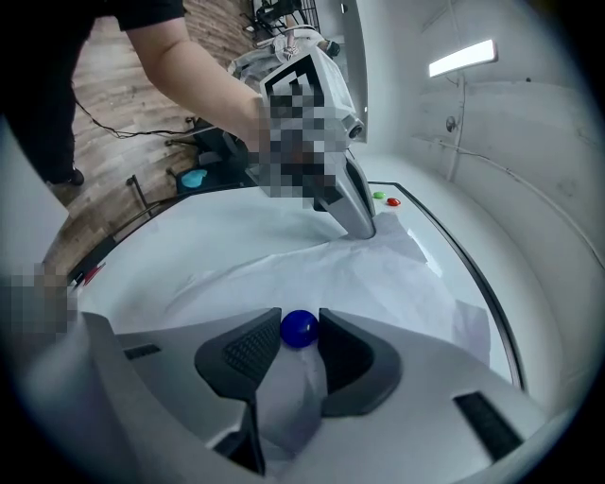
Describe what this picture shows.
A gripper in the foreground holds a blue ball over a white table with a pale sheet on it, while a person holds another gripper-like device across from it.

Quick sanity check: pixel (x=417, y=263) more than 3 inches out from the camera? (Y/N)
Y.

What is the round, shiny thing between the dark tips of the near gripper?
It is a small blue ball.

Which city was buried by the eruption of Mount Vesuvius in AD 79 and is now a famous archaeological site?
Pompeii was buried by that eruption.

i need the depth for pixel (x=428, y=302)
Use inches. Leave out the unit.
4.2

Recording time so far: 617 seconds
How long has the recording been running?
The recording has been running for 617 seconds.

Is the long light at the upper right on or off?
The light is on.

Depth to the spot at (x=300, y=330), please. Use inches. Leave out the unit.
3.8

